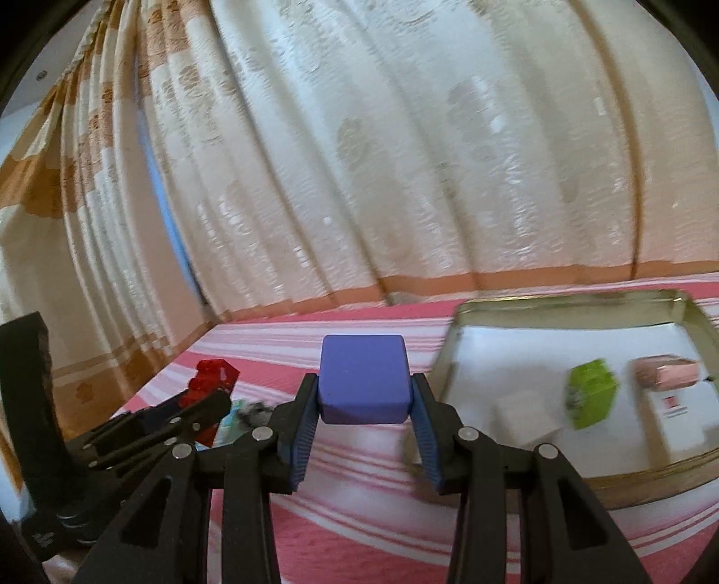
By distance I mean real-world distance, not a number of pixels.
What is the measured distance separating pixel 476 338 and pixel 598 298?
0.149 meters

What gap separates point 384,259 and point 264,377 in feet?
0.859

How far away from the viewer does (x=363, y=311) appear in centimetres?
47.2

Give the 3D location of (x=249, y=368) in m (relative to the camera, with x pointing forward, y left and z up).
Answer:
(0.408, 0.180, -0.094)

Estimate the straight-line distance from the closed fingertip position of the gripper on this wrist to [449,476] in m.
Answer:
0.072

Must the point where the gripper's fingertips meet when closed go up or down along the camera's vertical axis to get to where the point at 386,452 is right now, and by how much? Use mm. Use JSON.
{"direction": "down", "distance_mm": 83}

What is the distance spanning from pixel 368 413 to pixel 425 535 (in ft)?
0.374

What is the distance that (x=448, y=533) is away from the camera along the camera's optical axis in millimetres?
127

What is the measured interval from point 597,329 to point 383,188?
0.334m

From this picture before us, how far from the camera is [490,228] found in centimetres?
34.0

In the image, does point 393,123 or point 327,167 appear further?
point 327,167

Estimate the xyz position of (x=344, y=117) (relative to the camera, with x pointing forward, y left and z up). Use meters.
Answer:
(0.332, 0.026, 0.280)

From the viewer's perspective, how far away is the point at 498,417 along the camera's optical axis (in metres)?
0.175

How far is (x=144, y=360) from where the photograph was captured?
920 mm

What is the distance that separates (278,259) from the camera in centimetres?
49.7

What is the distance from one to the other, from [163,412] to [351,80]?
42.4 centimetres

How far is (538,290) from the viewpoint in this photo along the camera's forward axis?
0.348 meters

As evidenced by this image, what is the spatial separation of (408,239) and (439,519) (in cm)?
35.2

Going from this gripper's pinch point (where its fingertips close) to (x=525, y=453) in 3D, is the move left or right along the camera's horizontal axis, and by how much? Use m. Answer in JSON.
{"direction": "right", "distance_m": 0.049}

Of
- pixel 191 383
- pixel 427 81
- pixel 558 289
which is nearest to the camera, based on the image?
pixel 191 383

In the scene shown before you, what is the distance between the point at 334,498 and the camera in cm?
17.7

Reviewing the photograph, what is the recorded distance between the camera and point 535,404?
0.164 m

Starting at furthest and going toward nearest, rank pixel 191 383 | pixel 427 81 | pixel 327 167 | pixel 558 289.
pixel 327 167 → pixel 558 289 → pixel 427 81 → pixel 191 383

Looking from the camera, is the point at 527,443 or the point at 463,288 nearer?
the point at 527,443

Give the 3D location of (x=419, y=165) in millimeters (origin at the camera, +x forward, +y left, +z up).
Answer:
(320, -74, 186)

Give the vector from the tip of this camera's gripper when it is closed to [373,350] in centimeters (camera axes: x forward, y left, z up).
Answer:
(-0.7, -0.4, 1.8)

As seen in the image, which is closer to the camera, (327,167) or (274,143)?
(274,143)
